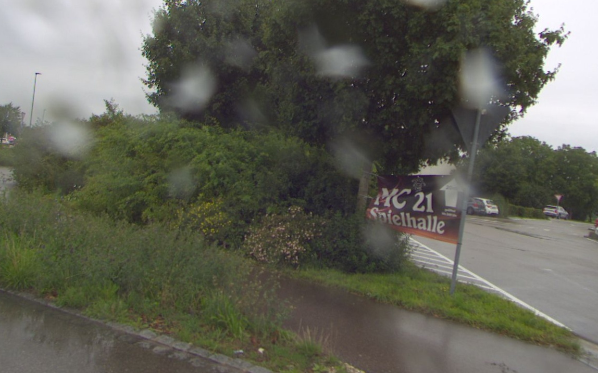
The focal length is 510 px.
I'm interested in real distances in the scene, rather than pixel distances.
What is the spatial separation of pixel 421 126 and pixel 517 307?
280 cm

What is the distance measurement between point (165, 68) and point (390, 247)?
22.7 ft

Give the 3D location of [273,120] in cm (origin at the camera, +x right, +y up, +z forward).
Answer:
(-67, 164, 1319)

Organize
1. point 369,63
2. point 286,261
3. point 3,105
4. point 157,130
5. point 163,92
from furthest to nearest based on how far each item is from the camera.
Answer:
point 3,105 > point 163,92 > point 157,130 > point 286,261 > point 369,63

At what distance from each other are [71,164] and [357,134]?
8.60 meters

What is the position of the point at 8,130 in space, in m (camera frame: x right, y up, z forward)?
(-42.43, 7.84, 72.65)

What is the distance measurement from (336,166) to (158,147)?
382 centimetres

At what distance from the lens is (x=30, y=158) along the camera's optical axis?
1371 centimetres

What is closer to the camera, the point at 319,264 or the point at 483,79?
the point at 483,79

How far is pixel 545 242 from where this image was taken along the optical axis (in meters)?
19.5

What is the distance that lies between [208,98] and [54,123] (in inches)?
220

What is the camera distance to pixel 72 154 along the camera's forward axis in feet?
43.5

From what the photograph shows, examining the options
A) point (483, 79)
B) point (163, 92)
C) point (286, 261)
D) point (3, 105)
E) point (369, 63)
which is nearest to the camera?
point (483, 79)

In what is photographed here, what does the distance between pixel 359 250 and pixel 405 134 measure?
208cm

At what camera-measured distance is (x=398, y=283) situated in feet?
25.4

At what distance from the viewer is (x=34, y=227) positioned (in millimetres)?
6138

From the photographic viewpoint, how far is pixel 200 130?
11588 millimetres

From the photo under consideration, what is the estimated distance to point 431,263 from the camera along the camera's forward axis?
10.0 metres

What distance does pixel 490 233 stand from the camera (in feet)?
66.2

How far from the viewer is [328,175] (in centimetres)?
1044

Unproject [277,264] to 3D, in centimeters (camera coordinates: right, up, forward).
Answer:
(-35, -119, 823)

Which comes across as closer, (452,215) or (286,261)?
(452,215)

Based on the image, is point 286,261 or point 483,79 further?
point 286,261
